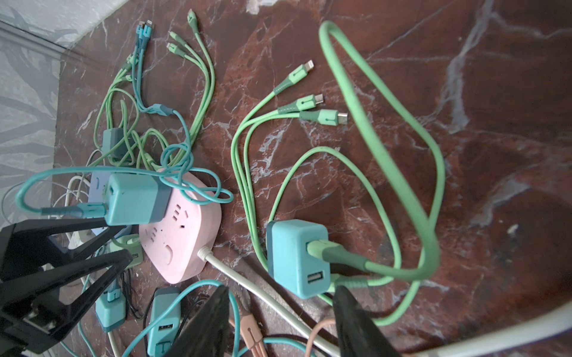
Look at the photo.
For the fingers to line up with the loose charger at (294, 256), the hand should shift 1.1 cm to the right.
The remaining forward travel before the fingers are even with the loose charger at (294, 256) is 2.9 cm.
